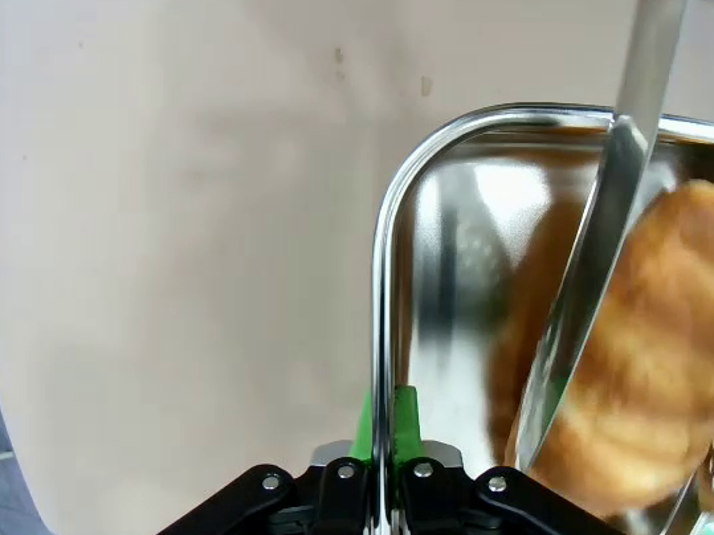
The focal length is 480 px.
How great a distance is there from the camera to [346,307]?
12.49 inches

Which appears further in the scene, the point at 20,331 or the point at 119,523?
the point at 119,523

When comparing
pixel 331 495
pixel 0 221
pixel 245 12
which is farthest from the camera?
pixel 0 221

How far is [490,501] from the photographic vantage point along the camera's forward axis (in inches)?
3.58

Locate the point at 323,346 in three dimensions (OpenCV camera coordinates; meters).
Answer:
(-0.023, 0.053, 0.323)

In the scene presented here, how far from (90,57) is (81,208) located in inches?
4.27

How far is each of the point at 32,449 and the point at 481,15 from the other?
20.00 inches

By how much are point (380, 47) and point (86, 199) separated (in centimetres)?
22.6

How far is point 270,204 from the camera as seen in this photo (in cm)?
30.4

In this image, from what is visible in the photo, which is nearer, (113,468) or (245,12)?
(245,12)

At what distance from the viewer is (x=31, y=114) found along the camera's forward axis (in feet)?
0.946

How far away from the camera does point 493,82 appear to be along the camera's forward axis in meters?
0.286

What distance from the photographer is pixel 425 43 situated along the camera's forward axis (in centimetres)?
28.1

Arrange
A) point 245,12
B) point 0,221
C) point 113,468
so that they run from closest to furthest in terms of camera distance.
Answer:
1. point 245,12
2. point 0,221
3. point 113,468

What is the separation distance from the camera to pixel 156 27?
0.278m

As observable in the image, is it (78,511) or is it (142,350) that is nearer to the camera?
(142,350)

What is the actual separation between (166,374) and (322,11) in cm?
27.3

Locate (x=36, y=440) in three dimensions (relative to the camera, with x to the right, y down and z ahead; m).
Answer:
(-0.291, 0.153, 0.347)

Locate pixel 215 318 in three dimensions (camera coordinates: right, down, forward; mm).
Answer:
(-97, 35, 320)

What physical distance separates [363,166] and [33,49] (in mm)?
269

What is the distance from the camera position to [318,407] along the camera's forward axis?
0.333 m

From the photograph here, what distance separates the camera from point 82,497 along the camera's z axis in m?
0.359

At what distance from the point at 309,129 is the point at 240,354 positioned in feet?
0.521
